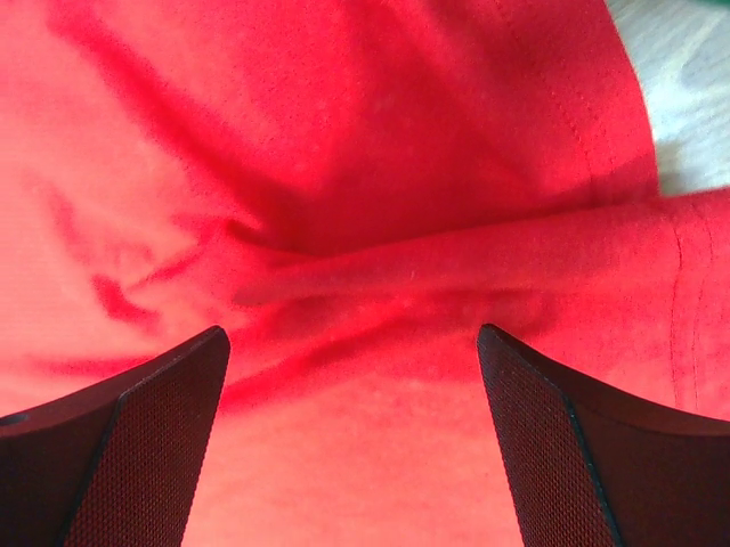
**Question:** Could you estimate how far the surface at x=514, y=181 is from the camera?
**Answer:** Its depth is about 13.0 centimeters.

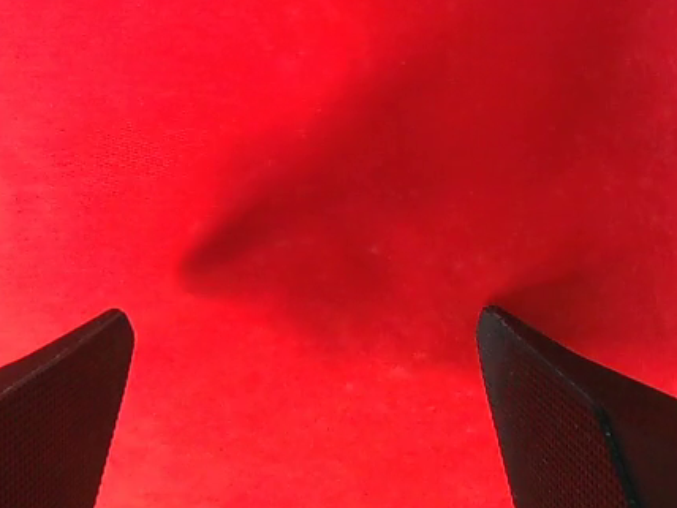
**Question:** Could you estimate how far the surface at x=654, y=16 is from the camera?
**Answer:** Its depth is about 11.2 centimeters.

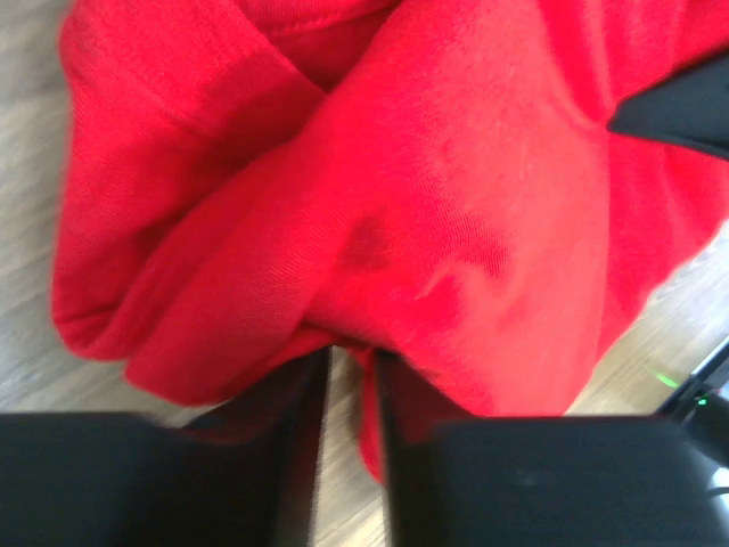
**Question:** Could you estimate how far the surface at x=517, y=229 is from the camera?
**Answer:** Its depth is about 14.9 centimeters.

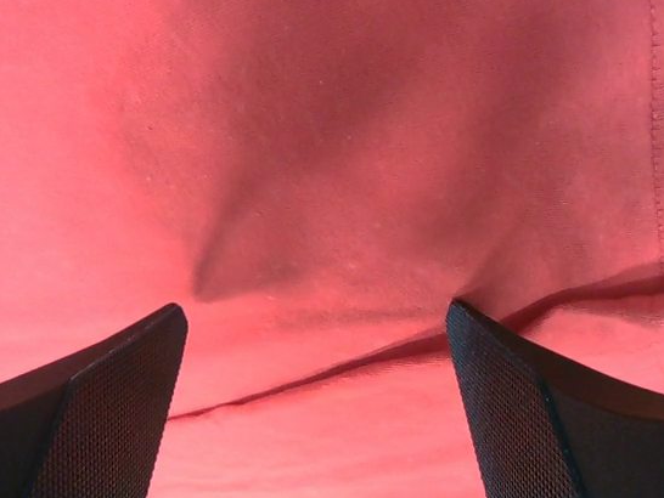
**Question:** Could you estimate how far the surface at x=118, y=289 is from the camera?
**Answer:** Its depth is about 16.7 centimeters.

